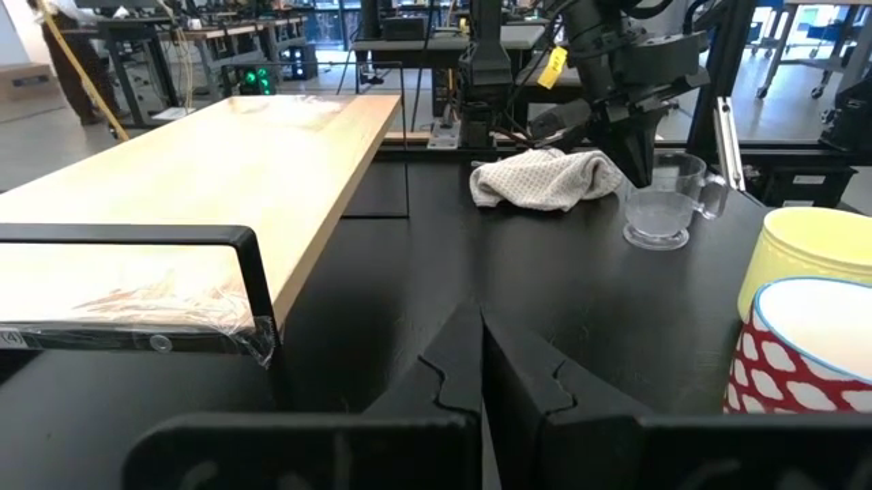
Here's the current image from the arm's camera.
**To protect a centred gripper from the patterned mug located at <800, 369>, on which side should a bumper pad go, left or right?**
right

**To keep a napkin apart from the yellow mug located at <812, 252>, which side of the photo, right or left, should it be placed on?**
left

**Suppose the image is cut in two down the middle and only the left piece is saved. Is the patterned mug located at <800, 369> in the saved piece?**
no

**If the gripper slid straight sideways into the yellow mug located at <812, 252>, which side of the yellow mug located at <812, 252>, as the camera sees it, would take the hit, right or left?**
left

